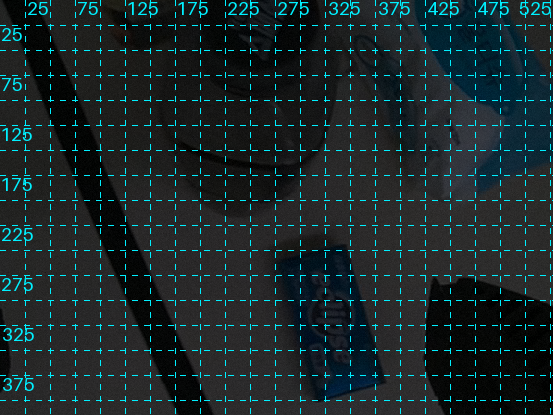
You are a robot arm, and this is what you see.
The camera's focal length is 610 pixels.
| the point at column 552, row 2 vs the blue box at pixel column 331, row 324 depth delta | 8.5 centimetres |
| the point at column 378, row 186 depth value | 36.4 centimetres |
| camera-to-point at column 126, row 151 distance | 35.5 centimetres |
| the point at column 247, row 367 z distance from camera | 33.4 centimetres |
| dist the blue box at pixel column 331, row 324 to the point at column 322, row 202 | 7.5 centimetres |
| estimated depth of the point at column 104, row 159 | 35.3 centimetres |
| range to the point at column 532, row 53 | 34.4 centimetres |
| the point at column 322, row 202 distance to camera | 35.9 centimetres |
